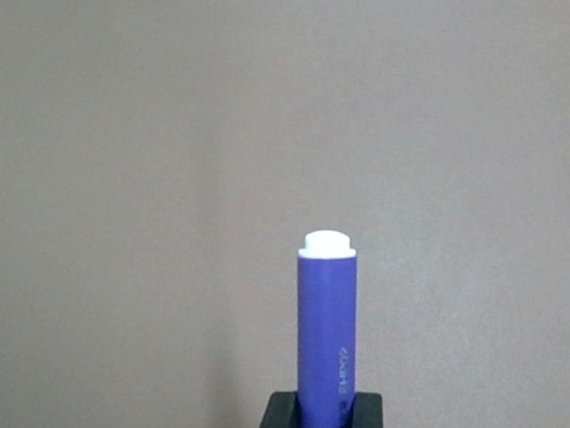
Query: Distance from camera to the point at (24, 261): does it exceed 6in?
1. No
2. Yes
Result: 2.
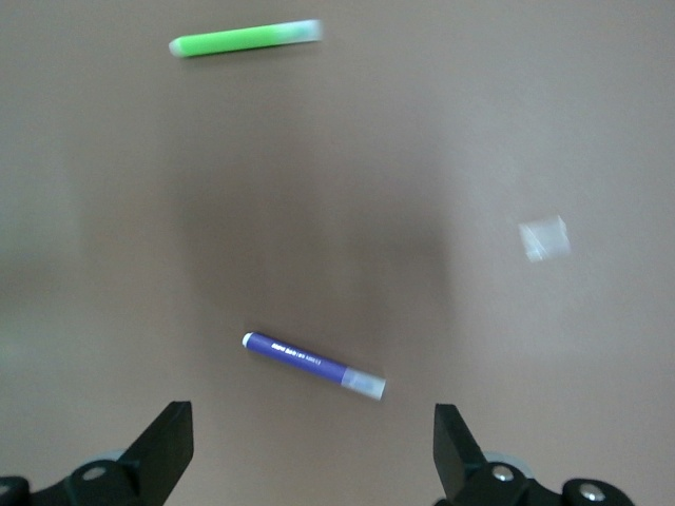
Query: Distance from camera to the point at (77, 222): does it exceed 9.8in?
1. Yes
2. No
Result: 1.
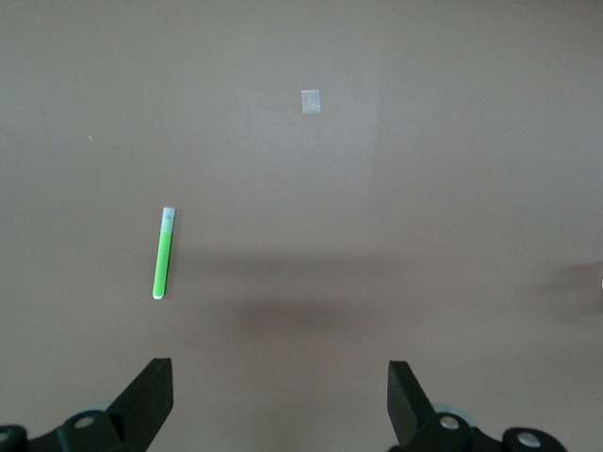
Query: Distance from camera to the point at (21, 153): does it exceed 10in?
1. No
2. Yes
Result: 2.
